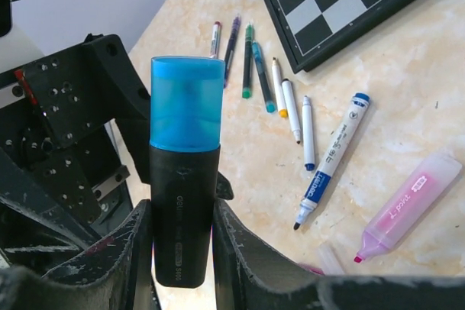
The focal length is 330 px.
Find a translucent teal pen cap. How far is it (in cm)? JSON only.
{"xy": [185, 77], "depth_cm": 11.1}
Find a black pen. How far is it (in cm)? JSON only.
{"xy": [237, 18], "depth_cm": 49.0}
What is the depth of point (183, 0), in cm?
64.4
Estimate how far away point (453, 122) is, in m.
0.251
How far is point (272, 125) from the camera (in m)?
0.378
